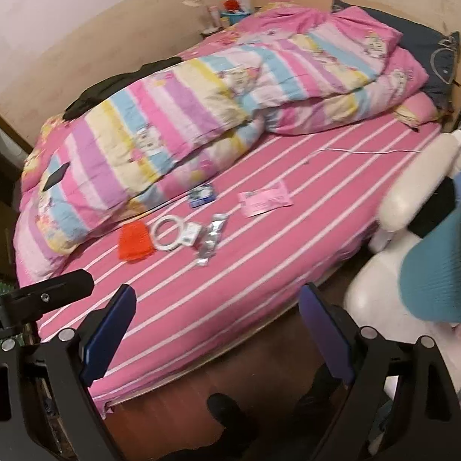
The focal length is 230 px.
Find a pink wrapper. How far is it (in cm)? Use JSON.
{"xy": [261, 201], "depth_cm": 58.2}
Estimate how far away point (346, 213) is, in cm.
51.3
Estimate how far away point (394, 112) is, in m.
0.586
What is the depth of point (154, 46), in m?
1.379
